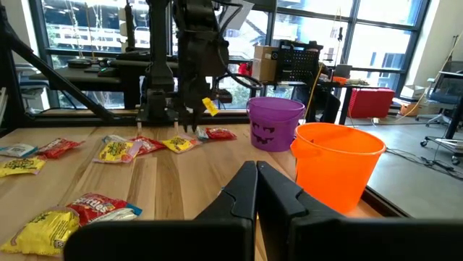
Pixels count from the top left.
<question>Which border of the image, left or right, is nearer to the yellow packet at (x=40, y=238)?</question>
<answer>left</answer>
<question>In photo terms, if a rope tied to the yellow packet at (x=40, y=238) is pulled rightwards, does the yellow packet at (x=40, y=238) move away from the centre or toward the centre?</question>
<answer>toward the centre</answer>
